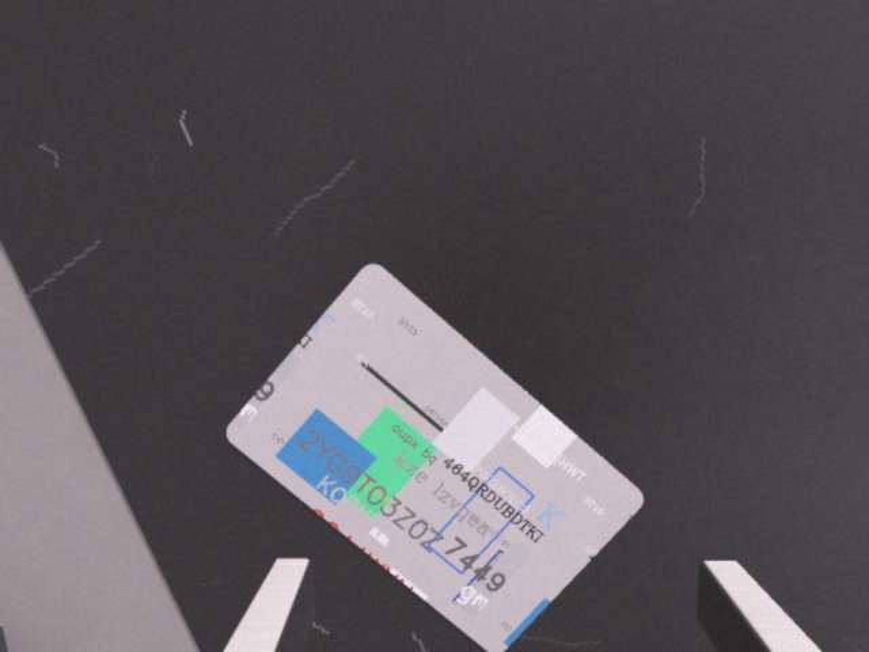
How far do you have to raise or lower the gripper, in its own frame, to point straight at the surface at [737, 84]?
(a) 9 centimetres down
(b) 9 centimetres up
(b) 9 centimetres up
How far from the camera would you say the card is?
(a) 16 centimetres
(b) 28 centimetres
(a) 16 centimetres
The surface at [27, 482], left or right of the fingertips, and how much?
(a) 11 centimetres right
(b) 11 centimetres left
(b) 11 centimetres left
Operator check: the card left or right of TCP?
(a) left
(b) right
(a) left
Sideways, where's the surface at [660, 333] compared to the fingertips?
(a) 4 centimetres left
(b) 4 centimetres right
(b) 4 centimetres right
In the wrist camera, up or down from the end effector centerline, how far is the surface at [660, 333]?
(a) 3 centimetres up
(b) 3 centimetres down
(a) 3 centimetres up
